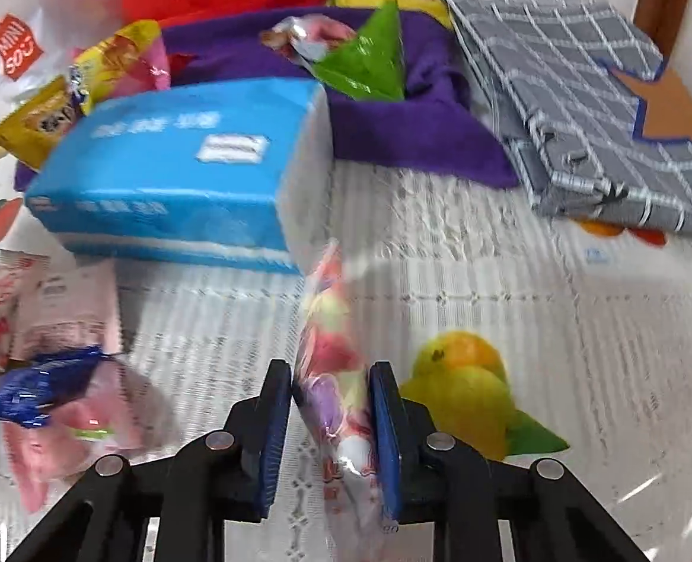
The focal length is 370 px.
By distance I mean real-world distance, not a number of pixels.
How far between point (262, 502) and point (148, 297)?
136 millimetres

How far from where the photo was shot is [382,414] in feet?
0.284

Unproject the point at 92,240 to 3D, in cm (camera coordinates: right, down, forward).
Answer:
(-13.6, -2.2, 16.2)

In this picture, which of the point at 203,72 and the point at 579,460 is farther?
the point at 203,72

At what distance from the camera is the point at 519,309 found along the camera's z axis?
15.3cm

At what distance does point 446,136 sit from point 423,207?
4.3 cm

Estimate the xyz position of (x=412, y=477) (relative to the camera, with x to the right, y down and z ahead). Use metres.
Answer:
(0.014, 0.040, 0.067)

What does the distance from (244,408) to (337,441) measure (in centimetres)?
2.5

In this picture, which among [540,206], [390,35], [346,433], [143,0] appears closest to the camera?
[346,433]

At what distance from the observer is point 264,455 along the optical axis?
70 mm

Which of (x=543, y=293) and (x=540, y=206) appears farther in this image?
(x=540, y=206)

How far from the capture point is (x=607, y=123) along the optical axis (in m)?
0.197

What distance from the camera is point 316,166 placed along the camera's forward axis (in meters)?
0.163

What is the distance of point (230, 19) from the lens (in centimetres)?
30.3

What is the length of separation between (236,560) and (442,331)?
124mm

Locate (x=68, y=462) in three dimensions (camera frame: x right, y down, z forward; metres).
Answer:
(-0.106, 0.071, 0.098)

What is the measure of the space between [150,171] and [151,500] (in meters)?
0.122

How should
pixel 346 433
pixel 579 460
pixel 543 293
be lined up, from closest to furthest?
pixel 346 433, pixel 579 460, pixel 543 293

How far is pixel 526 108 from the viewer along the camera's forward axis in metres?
0.172

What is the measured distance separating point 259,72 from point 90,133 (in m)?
0.172

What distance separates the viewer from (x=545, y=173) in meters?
0.170

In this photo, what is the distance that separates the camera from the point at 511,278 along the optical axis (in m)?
0.162

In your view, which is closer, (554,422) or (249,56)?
(554,422)
